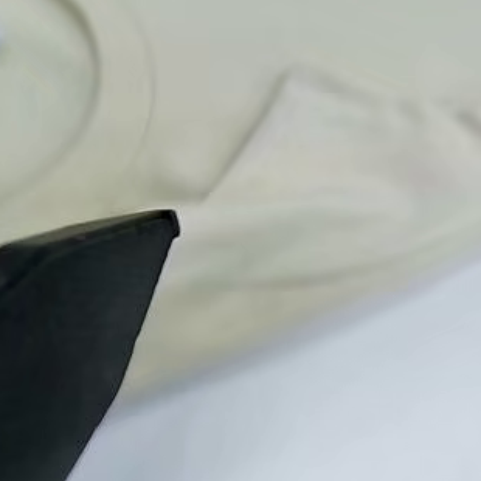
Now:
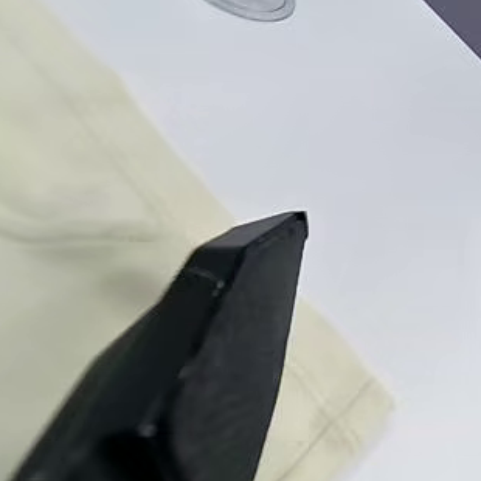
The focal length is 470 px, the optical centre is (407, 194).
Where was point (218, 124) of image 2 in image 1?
out of view
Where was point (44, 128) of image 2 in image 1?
out of view
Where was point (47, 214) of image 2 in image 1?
out of view
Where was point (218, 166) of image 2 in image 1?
out of view
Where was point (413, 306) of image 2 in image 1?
out of view
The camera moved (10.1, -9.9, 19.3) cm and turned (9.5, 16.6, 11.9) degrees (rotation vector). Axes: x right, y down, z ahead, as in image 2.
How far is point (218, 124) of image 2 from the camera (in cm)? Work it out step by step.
Same point in image 1: out of view, so can't triangulate
Depth by eye ≈ 19.1 cm
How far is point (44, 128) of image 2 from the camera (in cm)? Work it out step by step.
Same point in image 1: out of view, so can't triangulate
Depth by eye ≈ 15.4 cm
